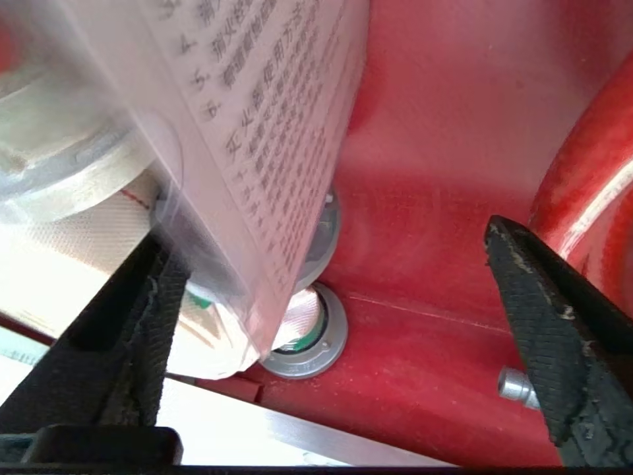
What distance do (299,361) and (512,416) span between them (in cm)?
22.6

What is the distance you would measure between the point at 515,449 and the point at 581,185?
396 millimetres

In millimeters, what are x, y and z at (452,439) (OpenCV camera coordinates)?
(137, 203, 432)

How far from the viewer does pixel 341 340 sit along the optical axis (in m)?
0.45

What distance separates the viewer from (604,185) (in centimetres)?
12.3

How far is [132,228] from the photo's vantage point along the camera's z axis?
22.4 centimetres

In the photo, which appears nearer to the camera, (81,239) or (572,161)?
(572,161)

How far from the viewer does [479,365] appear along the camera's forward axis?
458 millimetres

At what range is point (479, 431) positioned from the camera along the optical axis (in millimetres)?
436

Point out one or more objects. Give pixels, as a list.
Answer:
- inspection card (252,131)

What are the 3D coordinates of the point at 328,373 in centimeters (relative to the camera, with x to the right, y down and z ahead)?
(1.3, 14.7, 46.4)

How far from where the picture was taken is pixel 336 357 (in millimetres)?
455

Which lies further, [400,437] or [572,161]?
[400,437]

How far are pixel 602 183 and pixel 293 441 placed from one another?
0.35 metres

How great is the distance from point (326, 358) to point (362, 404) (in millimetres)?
61

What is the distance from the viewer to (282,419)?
15.83 inches

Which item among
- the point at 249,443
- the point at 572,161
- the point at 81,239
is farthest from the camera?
the point at 249,443

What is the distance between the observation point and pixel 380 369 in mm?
465
